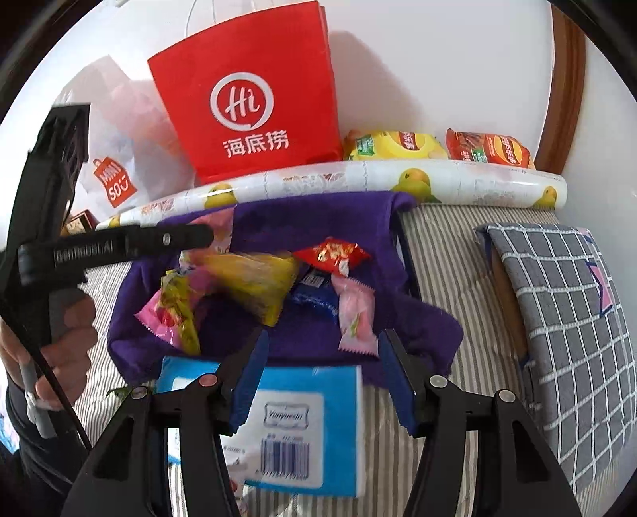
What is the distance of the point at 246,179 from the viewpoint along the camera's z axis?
28.9 cm

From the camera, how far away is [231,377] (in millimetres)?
77

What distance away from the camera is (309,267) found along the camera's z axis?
0.25 m

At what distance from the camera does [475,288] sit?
230mm

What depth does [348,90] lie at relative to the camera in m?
0.33

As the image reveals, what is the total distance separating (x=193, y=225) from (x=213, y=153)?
224mm

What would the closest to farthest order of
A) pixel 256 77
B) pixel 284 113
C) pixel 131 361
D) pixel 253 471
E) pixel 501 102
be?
pixel 253 471 < pixel 131 361 < pixel 256 77 < pixel 284 113 < pixel 501 102

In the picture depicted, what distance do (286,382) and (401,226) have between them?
188mm

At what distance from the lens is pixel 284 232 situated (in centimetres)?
29.8

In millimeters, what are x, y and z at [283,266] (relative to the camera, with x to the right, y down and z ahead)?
(-37, -4, 228)

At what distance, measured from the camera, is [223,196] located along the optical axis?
29.3 cm

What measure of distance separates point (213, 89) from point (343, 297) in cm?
28.9

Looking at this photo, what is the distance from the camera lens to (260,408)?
0.437 feet

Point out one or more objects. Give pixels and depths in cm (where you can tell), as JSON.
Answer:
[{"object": "blue tissue pack", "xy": [302, 418], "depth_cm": 12.8}, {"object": "checked cushion", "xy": [557, 318]}, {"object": "fruit-print roll", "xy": [358, 179], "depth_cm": 27.6}, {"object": "white shopping bag", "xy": [119, 139]}, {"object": "red paper bag", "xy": [246, 100], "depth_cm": 23.6}]

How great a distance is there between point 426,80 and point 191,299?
46.8cm

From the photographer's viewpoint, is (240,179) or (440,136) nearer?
(240,179)

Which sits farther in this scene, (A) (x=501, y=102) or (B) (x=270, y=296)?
(A) (x=501, y=102)

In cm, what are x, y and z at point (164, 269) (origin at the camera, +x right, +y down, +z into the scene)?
(-21.7, -0.1, 28.4)
